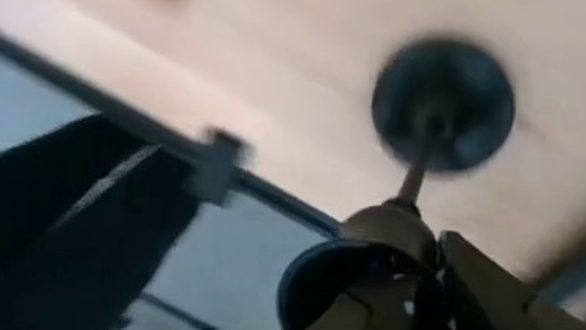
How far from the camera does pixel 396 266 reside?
8.3 centimetres

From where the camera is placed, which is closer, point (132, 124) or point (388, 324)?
point (388, 324)

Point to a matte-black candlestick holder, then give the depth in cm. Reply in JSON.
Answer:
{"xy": [441, 106], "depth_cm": 22.5}

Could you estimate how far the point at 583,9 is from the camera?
0.192m

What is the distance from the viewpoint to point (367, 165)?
0.912ft

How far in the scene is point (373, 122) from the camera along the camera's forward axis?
0.854ft

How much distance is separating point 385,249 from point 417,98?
0.501 feet

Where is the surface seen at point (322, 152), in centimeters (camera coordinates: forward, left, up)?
(28.3, -1.8, 0.7)

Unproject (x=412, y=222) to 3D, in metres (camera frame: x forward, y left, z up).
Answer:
(0.106, -0.026, -0.013)

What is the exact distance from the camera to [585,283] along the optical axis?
257 mm

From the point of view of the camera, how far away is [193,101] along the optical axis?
293mm

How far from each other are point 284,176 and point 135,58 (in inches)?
4.17

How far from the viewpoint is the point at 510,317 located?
62mm

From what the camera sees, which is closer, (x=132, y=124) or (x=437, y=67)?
(x=437, y=67)

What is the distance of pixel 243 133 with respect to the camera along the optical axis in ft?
0.966

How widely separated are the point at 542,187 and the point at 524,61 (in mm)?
73

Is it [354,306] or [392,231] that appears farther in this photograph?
[392,231]
